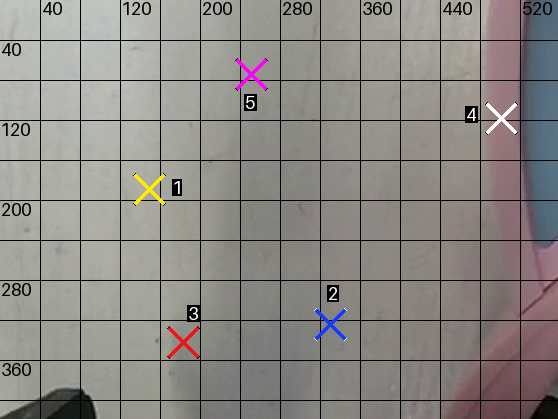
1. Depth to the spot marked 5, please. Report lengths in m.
0.157 meters
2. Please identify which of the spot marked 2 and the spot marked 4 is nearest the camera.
the spot marked 4
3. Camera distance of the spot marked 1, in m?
0.173 meters
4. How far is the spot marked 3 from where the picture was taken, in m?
0.180 meters
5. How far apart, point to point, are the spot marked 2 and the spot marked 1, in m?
0.049 meters
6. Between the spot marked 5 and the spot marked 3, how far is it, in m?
0.064 meters
